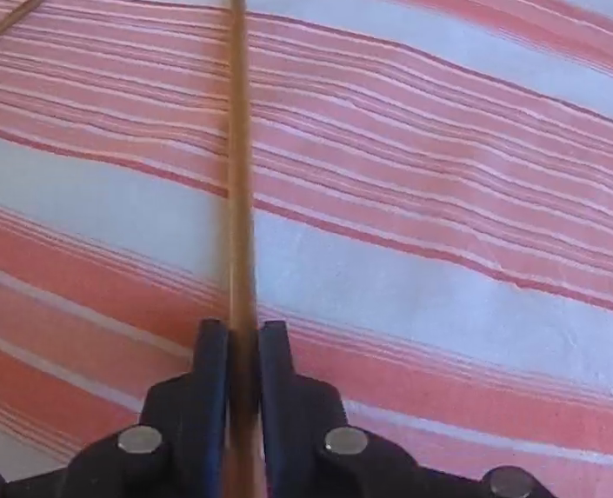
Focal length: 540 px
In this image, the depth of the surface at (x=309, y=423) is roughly 87 mm.
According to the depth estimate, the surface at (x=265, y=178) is 153 mm from the camera.
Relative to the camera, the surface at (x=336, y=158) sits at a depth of 159 mm.
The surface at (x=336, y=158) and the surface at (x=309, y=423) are 92 mm apart.
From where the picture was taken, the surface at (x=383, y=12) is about 197 mm away.
